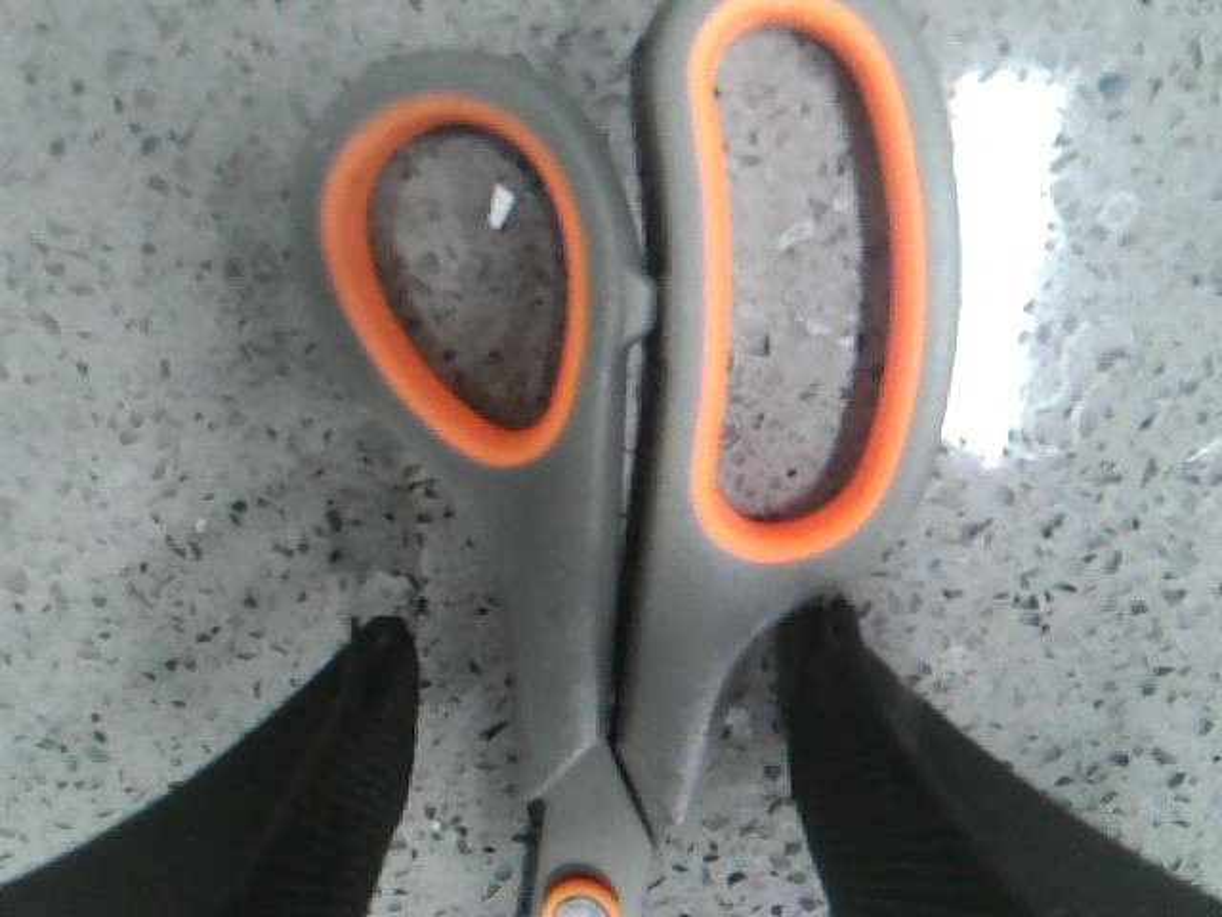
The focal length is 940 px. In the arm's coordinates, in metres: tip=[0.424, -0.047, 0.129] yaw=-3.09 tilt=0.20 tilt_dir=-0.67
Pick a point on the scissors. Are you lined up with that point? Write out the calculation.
Scissors: at (631, 625)
Going straight down, the gripper lands at: (611, 679)
Error right in the picture ≈ 0.002 m
Error up in the picture ≈ 0.007 m
Picture right, in the arm's axes = (cos(yaw), sin(yaw)) = (cos(-3.09), sin(-3.09)) = (-0.999, -0.052)
Picture up, in the arm's axes = (-sin(yaw), cos(yaw)) = (0.052, -0.999)
Move = error right · picture right + error up · picture up = 0.002 · (-0.999, -0.052) + 0.007 · (0.052, -0.999) = (-0.002, -0.007) m
Target = tip + move = (0.424, -0.047) + (-0.002, -0.007) = (0.422, -0.054) m
Length of the move = √((-0.002)² + (-0.007)²) = 0.007 m
Lined up (within 0.02 m)? 0.007 < 0.02, so yes
